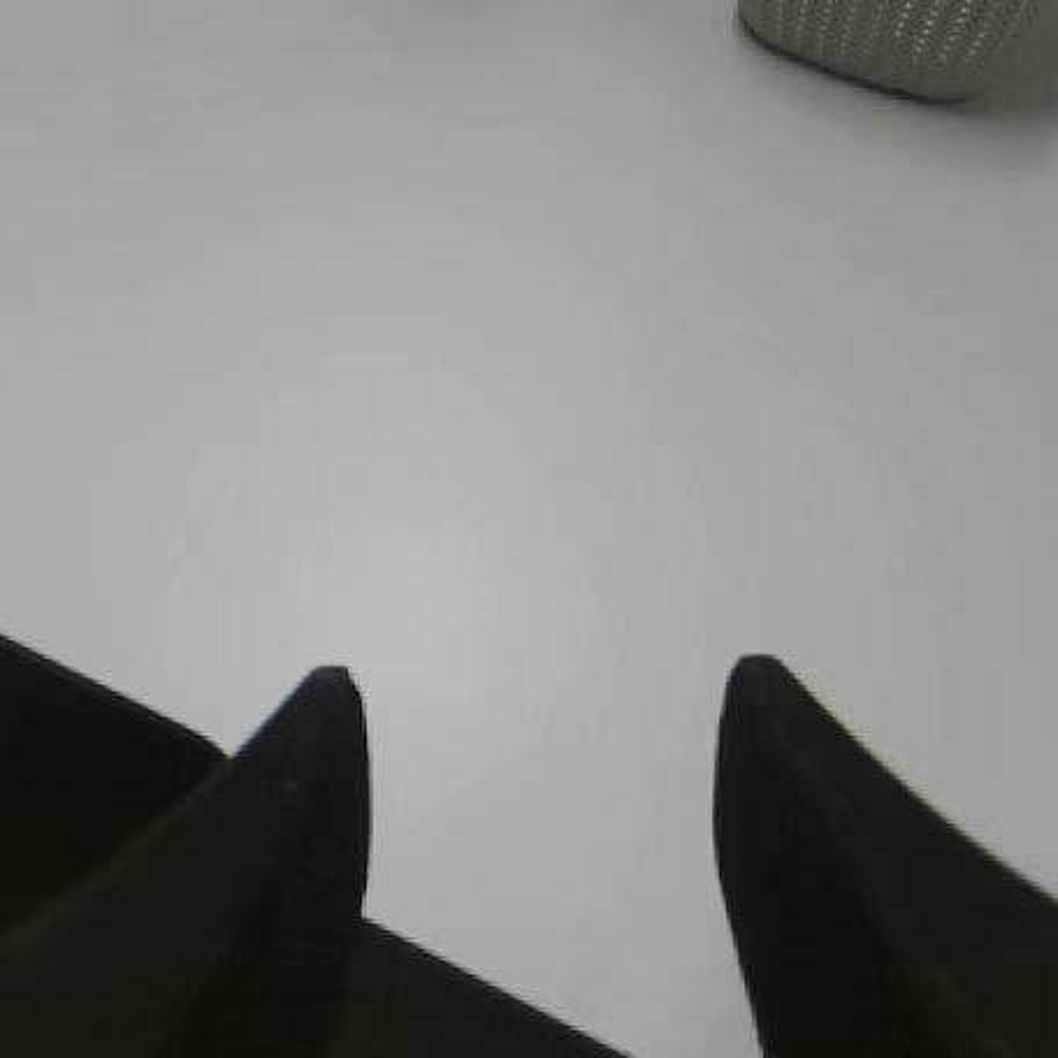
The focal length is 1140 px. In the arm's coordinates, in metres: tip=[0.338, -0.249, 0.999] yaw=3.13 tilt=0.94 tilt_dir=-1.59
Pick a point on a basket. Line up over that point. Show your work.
Basket: pixel (906, 42)
Spot straight below the gripper: (533, 1006)
Error right in the image ≈ 0.153 m
Error up in the image ≈ 0.357 m
Image right, in the arm's axes = (cos(yaw), sin(yaw)) = (cos(3.13), sin(3.13)) = (-1.000, 0.012)
Image up, in the arm's axes = (-sin(yaw), cos(yaw)) = (-0.012, -1.000)
Move = error right × image right + error up × image up = 0.153 × (-1.000, 0.012) + 0.357 × (-0.012, -1.000) = (-0.157, -0.355) m
Goal = tip + move = (0.338, -0.249) + (-0.157, -0.355) = (0.181, -0.604) m
Distance to move = √((-0.157)² + (-0.355)²) = 0.388 m
Lined up before moving (within 0.02 m)? 0.388 ≥ 0.02, so no
